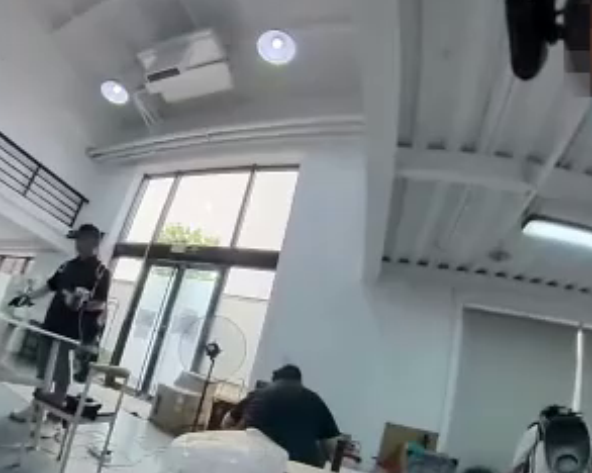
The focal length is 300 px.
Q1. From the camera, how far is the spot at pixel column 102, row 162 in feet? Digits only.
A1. 20.0

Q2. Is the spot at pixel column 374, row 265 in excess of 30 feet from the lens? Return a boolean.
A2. false

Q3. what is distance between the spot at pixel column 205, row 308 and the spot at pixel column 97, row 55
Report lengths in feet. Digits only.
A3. 17.5

